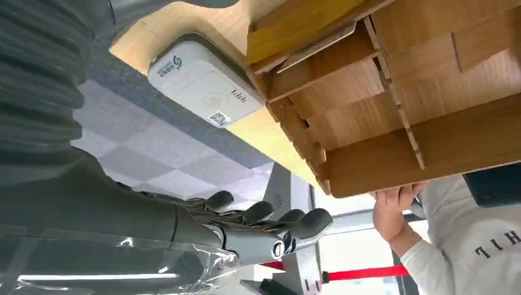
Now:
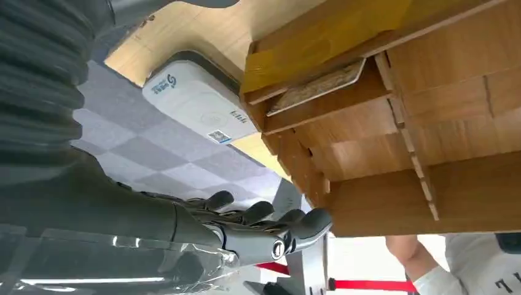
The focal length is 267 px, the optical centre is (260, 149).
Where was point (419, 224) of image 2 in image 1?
[407, 176]
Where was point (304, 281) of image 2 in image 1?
[299, 275]
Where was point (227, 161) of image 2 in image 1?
[213, 165]
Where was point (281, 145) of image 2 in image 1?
[282, 114]
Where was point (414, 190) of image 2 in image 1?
[401, 149]
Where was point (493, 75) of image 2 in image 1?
[458, 33]
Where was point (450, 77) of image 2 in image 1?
[424, 36]
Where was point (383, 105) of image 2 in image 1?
[371, 65]
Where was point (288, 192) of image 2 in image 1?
[277, 189]
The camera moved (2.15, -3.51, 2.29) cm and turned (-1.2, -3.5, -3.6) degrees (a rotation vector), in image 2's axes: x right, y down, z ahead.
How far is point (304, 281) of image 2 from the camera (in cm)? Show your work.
Same point in image 1: (299, 275)
Lens distortion: small
Corrected for the turn = (299, 275) rotated by (1.2, 3.5, 3.6) degrees = (307, 272)
Shift in y = 272 − 281 = -9 px, too small to triangulate
Depth by eye ≈ 118.9 cm
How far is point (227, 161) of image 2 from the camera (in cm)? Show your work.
Same point in image 1: (213, 165)
Lens distortion: small
Corrected for the turn = (213, 165) rotated by (1.2, 3.5, 3.6) degrees = (229, 157)
Shift in y = 157 − 161 = -4 px, too small to triangulate
Depth by eye ≈ 225.9 cm
